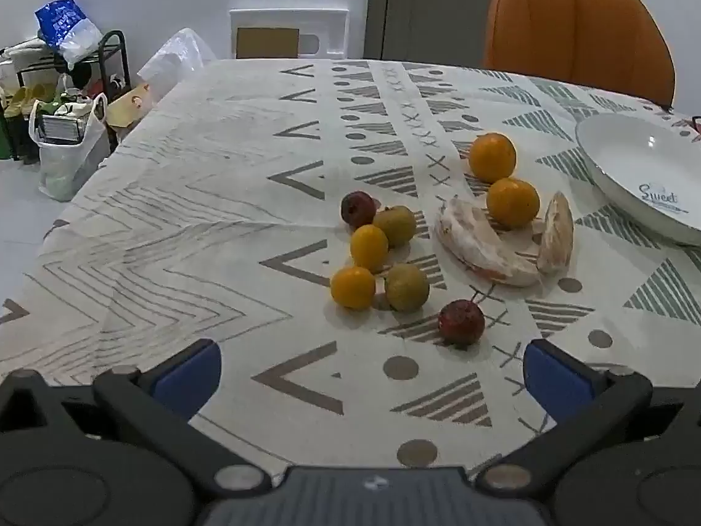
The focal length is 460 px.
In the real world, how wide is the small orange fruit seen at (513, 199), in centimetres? 3.8 cm
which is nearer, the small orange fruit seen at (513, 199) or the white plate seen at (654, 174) the small orange fruit
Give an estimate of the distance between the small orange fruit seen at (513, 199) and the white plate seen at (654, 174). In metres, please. 0.219 m
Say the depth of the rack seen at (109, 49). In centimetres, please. 148.2 cm
